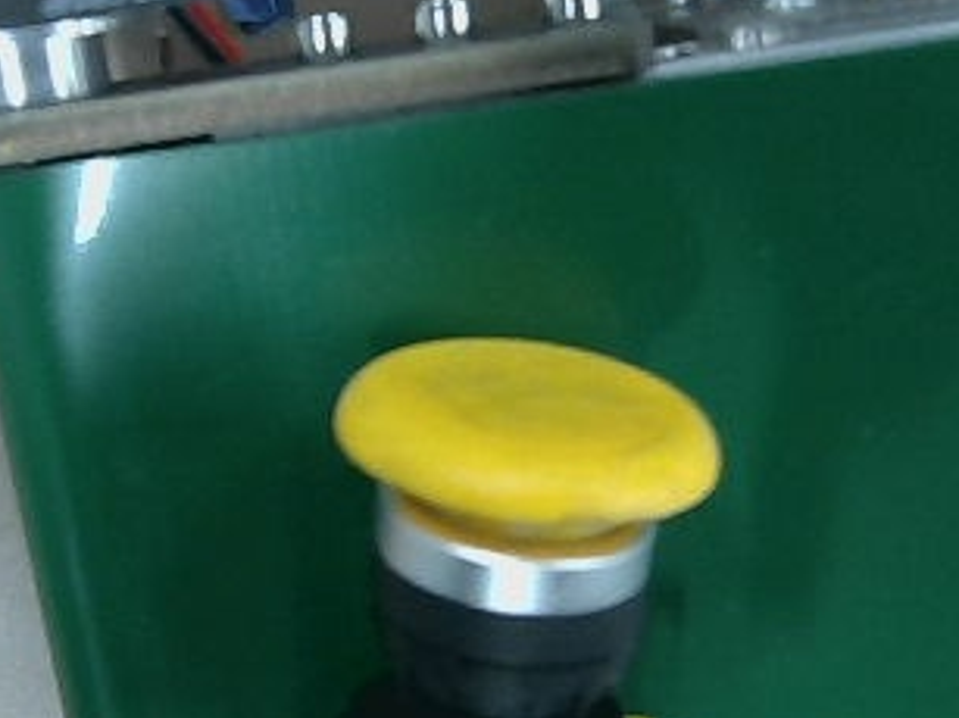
What is the real-world size of the yellow button near (x=529, y=438) at its longest in cm? -> I'd guess 4.1 centimeters.
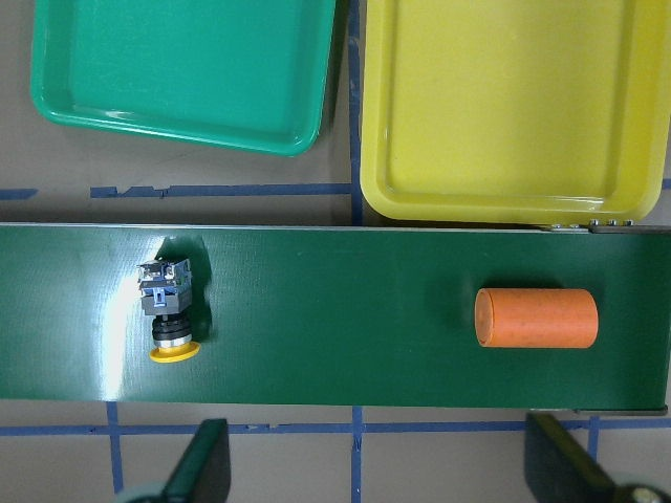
What is the real-world size of the orange cylinder at its longest in cm? -> I'd guess 8.8 centimeters.
